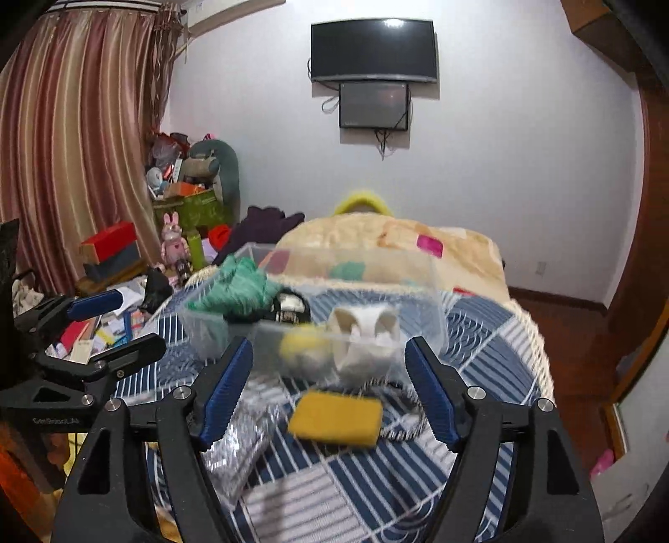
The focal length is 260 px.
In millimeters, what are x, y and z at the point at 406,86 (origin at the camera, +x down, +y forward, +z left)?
(-1024, 1061, -423)

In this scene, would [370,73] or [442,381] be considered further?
[370,73]

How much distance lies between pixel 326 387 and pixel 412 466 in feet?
0.354

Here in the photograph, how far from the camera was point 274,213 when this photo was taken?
1.002 meters

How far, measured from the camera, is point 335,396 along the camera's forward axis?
178mm

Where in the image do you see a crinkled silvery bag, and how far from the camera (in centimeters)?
(238, 443), 15.2 centimeters

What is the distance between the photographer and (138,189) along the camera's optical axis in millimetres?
1347

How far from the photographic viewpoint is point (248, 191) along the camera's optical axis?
1730 millimetres

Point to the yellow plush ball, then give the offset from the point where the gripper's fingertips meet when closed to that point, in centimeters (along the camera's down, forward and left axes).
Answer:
[303,349], offset (2.3, 7.9, 2.0)

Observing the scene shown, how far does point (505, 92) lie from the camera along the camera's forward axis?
91.1 cm

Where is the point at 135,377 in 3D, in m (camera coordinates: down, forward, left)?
(0.126, 0.241, 0.241)

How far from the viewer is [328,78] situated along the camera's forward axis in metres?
1.163

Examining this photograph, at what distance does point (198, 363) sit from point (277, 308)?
0.383 feet

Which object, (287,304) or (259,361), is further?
(287,304)

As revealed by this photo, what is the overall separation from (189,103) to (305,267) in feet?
6.800

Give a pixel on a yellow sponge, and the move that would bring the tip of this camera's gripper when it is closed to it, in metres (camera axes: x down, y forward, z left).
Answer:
[337, 418], offset (0.064, 0.036, -0.006)

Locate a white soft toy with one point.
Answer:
[366,332]

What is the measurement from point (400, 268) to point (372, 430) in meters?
0.214

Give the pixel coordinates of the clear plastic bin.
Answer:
(418, 301)

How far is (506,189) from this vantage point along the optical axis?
1.194 meters

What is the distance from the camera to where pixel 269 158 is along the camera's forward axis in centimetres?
156.8

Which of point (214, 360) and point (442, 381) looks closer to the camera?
point (442, 381)
